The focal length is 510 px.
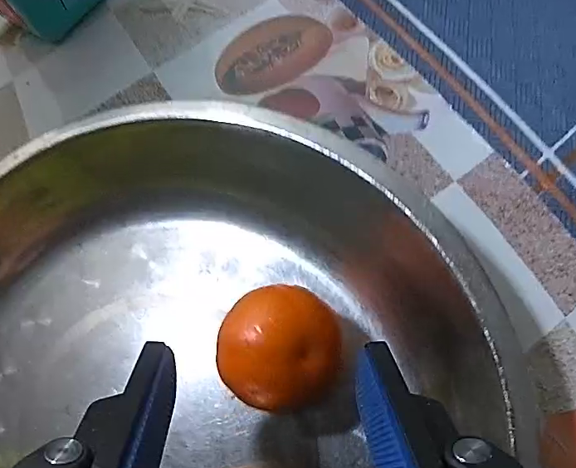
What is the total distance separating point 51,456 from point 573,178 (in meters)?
0.182

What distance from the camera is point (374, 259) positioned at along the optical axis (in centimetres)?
15.4

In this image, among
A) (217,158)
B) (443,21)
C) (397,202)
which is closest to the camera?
(397,202)

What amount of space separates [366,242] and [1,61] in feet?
0.755

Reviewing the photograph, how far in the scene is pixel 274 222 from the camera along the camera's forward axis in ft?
0.566

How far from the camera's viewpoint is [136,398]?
0.090 meters

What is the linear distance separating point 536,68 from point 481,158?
5.4 centimetres

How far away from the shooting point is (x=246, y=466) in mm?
151

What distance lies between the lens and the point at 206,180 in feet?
0.574

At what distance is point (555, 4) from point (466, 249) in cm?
15.0

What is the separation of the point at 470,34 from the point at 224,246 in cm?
13.7

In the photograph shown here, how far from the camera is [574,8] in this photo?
0.194 m

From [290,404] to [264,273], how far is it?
51mm

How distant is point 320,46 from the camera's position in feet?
0.672

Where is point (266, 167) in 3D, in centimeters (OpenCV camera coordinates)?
(-0.7, -2.1, 16.2)

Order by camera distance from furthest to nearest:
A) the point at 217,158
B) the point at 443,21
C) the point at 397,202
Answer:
the point at 443,21, the point at 217,158, the point at 397,202

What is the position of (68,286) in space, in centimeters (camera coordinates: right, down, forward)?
(-8.4, 2.1, 18.3)

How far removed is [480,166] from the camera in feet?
0.570

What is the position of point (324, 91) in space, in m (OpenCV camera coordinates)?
(0.015, -0.056, 0.196)

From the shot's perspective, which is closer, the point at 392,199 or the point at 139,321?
the point at 392,199

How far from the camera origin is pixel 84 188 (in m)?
0.179

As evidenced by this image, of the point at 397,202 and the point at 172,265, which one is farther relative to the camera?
the point at 172,265

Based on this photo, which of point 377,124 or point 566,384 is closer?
point 566,384
